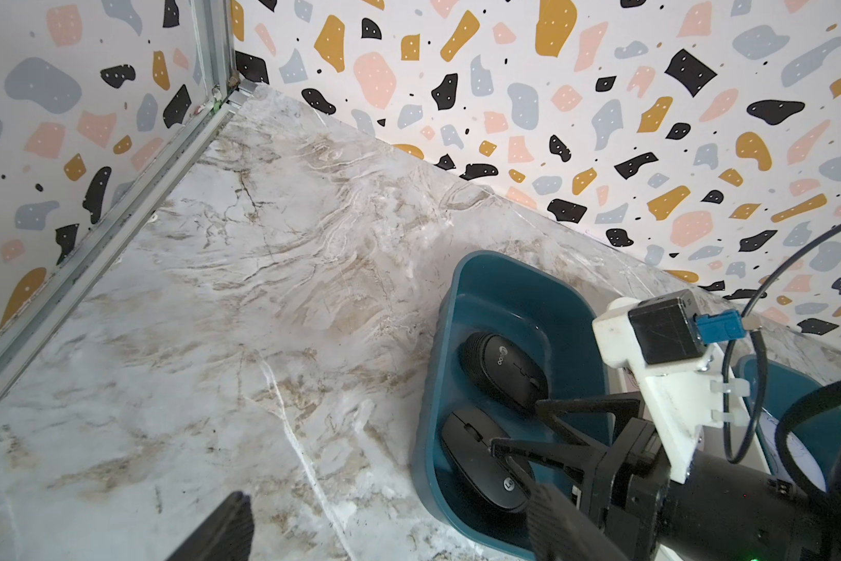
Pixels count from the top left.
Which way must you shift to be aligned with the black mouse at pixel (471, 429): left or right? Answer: right
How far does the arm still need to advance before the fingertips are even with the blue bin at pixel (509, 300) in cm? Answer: 28.6
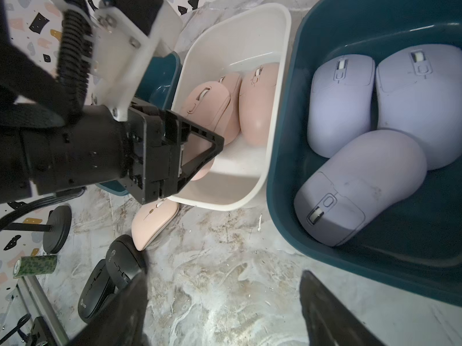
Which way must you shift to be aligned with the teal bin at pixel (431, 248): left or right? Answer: right
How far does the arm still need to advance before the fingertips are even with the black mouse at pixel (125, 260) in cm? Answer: 15.7
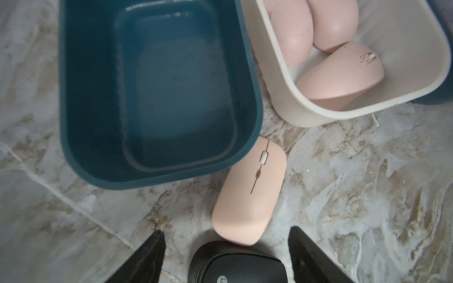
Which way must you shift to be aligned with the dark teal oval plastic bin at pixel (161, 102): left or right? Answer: left
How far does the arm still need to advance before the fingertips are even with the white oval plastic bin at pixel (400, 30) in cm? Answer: 14.0
